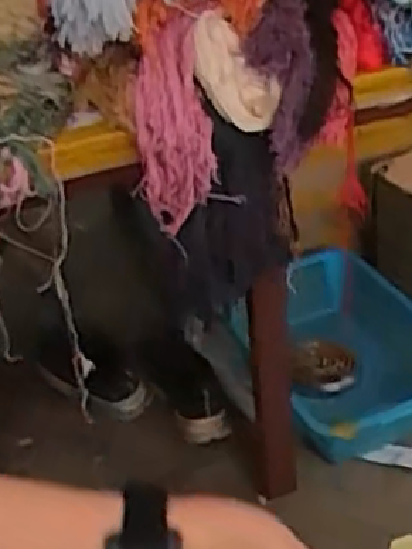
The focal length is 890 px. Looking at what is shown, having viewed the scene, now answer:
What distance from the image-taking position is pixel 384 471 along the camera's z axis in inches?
54.99

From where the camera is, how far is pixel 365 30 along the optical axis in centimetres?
106.7

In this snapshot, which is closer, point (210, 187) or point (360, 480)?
point (210, 187)

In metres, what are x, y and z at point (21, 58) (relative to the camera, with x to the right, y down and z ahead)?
(-0.222, -0.261, 1.065)

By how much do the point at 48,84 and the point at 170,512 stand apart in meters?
0.707

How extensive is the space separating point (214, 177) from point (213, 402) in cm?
59.4

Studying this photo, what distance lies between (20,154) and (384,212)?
2.729ft

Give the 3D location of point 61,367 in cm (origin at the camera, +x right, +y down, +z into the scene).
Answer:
(-26.6, 17.0, 165.1)

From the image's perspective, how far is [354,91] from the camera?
1057 millimetres

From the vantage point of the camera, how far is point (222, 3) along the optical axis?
95.3 centimetres

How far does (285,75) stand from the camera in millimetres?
961

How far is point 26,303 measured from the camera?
1.652 m

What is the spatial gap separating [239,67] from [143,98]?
0.110 m

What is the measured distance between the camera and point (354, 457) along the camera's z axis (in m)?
1.410

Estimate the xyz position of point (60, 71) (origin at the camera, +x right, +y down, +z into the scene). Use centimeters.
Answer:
(-17.1, -23.9, 103.7)

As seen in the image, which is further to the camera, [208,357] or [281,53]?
[208,357]

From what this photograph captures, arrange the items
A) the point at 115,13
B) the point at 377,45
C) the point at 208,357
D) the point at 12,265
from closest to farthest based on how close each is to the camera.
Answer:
the point at 115,13 → the point at 377,45 → the point at 208,357 → the point at 12,265

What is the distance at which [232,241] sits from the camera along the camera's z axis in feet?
3.800

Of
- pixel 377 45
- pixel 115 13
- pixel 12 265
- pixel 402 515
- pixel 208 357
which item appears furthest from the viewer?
pixel 12 265

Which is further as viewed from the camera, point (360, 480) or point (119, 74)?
point (360, 480)

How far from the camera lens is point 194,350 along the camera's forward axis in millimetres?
1509

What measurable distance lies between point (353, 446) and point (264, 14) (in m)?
0.734

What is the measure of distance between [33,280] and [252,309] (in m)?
0.568
